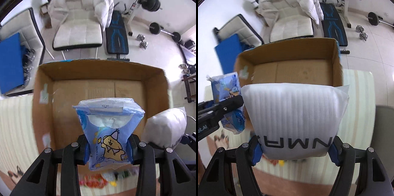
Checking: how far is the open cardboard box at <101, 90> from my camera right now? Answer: 10.9 inches.
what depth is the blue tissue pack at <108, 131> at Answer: 3.2 inches.
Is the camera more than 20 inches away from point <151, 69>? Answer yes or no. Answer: No.
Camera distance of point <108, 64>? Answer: 7.6 inches.
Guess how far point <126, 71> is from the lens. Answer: 8.7 inches.
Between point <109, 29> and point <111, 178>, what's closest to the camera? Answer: Point <111, 178>.
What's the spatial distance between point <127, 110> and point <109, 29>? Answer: 49.8 inches.
